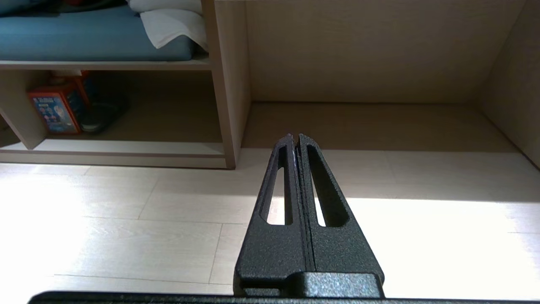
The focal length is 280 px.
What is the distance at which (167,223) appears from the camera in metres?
0.900

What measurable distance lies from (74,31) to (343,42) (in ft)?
3.375

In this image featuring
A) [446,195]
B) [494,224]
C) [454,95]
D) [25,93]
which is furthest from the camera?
[454,95]

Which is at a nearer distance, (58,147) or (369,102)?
(58,147)

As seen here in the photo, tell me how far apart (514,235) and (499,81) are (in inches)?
30.01

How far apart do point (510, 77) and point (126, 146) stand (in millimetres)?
1637

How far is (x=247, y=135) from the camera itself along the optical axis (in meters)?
1.244

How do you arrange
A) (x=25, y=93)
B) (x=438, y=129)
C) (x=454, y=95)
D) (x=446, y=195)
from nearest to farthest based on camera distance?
(x=446, y=195), (x=25, y=93), (x=438, y=129), (x=454, y=95)

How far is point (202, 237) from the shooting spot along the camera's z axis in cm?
85.9

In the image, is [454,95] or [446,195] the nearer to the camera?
[446,195]

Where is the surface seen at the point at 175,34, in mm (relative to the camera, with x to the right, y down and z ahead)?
(-274, -342, 786)

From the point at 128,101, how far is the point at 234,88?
0.656 m

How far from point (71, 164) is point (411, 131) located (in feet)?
4.841

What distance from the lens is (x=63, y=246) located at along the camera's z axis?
843mm

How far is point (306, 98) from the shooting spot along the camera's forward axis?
4.664ft

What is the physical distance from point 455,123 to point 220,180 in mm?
1108

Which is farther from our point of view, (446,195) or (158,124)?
(158,124)

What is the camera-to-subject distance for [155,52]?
821mm

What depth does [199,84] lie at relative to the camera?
4.575 ft

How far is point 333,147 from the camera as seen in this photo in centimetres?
116.9

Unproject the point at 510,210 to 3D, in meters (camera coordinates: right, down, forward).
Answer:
(0.799, 0.190, 0.907)

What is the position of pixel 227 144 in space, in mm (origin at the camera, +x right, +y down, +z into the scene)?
(-159, -36, 1004)

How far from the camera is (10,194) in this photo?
1014 mm
